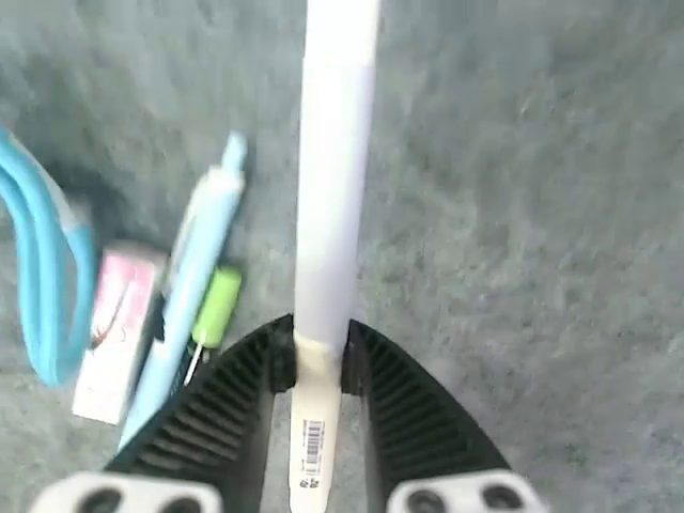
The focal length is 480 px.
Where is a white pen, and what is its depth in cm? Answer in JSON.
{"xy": [332, 161], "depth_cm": 9.8}
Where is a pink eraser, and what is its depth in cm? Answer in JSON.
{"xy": [115, 331], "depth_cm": 15.4}
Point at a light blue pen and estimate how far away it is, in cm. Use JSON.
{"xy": [199, 245], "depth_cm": 15.4}
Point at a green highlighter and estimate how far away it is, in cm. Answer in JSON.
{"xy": [218, 305], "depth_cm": 15.6}
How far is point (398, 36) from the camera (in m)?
0.14
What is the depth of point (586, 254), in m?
0.16
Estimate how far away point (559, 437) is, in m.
0.18
